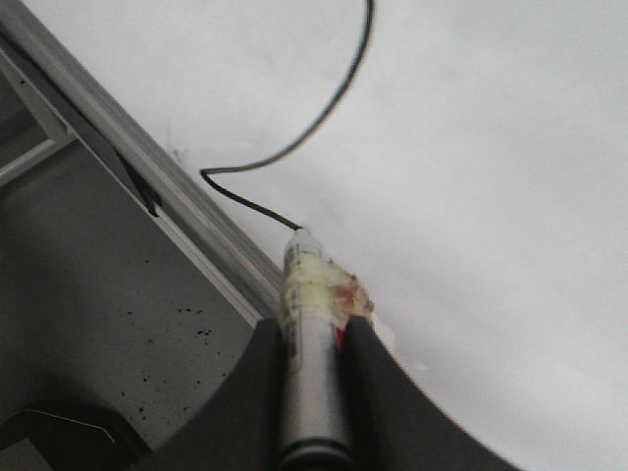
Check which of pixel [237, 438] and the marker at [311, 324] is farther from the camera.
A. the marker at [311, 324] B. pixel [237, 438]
A
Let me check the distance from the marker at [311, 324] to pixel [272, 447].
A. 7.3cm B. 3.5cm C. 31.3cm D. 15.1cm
B
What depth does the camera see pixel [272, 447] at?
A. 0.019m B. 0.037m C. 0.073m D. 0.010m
C
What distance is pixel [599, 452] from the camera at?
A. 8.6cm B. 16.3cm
B
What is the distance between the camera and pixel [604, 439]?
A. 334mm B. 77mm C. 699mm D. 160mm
D
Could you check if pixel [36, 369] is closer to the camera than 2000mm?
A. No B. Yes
B
